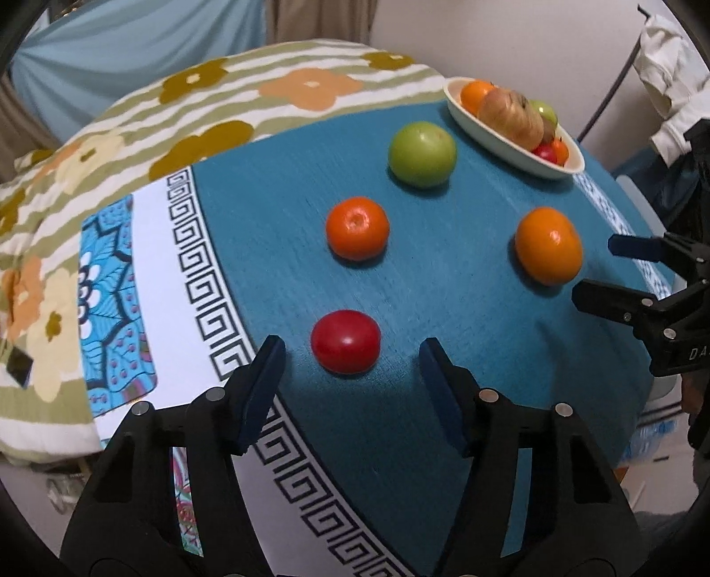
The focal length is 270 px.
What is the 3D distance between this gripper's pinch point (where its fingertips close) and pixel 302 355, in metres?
0.028

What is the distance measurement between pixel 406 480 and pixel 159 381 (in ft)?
0.472

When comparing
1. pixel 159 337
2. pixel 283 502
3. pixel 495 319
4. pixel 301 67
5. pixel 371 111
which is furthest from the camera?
pixel 301 67

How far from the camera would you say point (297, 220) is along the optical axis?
7.05 inches

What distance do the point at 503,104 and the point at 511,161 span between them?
58 mm

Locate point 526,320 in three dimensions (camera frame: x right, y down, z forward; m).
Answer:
(0.118, 0.033, 0.156)

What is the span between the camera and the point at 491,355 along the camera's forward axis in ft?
0.472

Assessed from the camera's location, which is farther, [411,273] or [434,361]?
[411,273]

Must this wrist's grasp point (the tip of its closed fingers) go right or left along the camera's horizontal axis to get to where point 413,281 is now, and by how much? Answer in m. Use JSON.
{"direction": "right", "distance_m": 0.037}

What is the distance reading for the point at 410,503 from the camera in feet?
0.330

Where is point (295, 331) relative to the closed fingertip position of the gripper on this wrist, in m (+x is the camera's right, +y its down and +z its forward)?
(-0.031, -0.003, 0.012)

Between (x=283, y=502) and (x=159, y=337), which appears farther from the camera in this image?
(x=159, y=337)

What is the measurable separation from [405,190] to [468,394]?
0.162m

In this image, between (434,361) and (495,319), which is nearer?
(434,361)

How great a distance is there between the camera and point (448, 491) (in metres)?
0.104

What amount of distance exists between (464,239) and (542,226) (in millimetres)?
58

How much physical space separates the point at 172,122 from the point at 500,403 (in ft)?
2.771

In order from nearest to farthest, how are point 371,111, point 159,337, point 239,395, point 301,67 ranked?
1. point 239,395
2. point 159,337
3. point 371,111
4. point 301,67

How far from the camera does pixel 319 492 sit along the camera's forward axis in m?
0.102

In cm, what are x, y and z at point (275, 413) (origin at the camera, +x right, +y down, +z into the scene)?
(-3.9, 7.1, 12.1)

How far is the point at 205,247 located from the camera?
163 millimetres

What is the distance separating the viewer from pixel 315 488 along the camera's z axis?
103 mm

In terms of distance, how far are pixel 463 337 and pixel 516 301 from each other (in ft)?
0.174

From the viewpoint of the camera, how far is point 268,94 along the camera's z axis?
59.7 centimetres

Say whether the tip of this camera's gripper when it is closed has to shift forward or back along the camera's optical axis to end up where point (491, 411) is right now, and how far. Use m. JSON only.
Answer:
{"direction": "back", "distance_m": 0.065}

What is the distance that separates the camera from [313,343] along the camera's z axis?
0.122m

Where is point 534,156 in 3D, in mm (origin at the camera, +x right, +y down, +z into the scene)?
(169, -108, 197)
